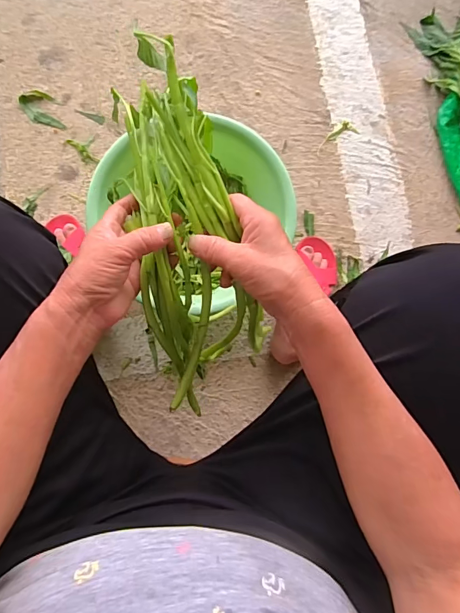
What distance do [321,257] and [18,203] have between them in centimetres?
60.2

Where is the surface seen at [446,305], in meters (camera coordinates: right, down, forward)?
(0.183, -0.003, 0.371)

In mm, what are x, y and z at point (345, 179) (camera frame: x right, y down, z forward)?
(231, -264, 840)

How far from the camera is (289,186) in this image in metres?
0.69

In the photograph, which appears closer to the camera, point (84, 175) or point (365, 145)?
point (84, 175)

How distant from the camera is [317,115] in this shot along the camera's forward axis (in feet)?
2.73

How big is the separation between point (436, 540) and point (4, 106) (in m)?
0.93

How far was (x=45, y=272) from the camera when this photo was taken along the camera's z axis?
359 millimetres

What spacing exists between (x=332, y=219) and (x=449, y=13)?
1.726ft

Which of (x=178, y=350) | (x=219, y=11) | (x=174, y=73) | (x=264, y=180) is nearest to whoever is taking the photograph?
(x=174, y=73)

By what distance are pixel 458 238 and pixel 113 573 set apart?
2.775 feet

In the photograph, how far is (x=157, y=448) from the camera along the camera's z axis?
0.77 meters

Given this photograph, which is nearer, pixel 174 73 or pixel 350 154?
pixel 174 73

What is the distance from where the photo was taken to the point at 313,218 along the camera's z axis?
2.701 feet

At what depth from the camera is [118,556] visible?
291 millimetres

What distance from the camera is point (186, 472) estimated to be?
0.41 m

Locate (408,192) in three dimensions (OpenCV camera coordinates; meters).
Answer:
(0.361, -0.238, 0.857)

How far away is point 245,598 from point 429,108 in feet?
3.06

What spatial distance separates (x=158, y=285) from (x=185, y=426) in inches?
18.16

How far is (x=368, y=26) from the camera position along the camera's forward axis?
0.86 m

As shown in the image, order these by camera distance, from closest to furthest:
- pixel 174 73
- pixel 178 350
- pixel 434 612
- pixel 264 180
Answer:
pixel 434 612 < pixel 174 73 < pixel 178 350 < pixel 264 180

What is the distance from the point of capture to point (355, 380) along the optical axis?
323mm
